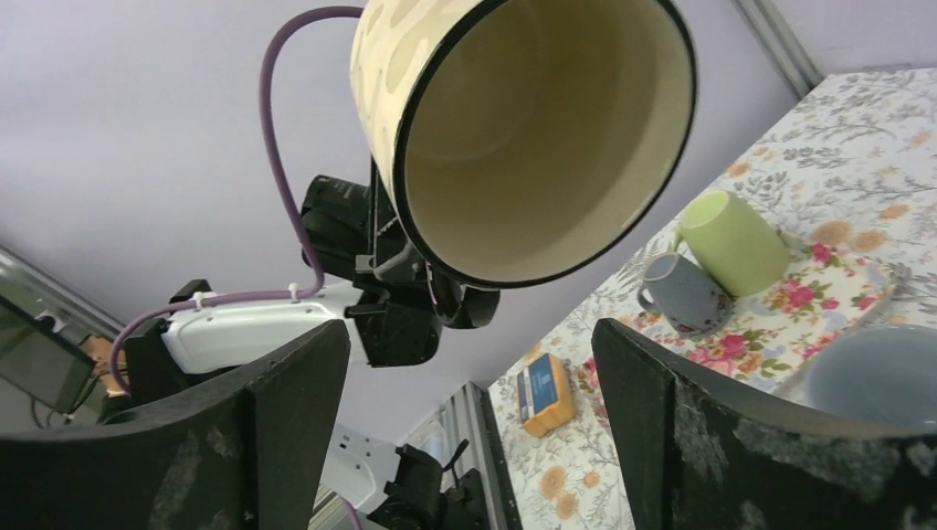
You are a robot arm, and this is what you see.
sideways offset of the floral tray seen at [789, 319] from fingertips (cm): 31.0 to the right
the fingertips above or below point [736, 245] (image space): below
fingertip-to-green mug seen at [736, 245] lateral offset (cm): 27.4 to the right
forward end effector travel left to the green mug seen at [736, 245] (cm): 25.5
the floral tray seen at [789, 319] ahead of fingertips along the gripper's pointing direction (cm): 17.9
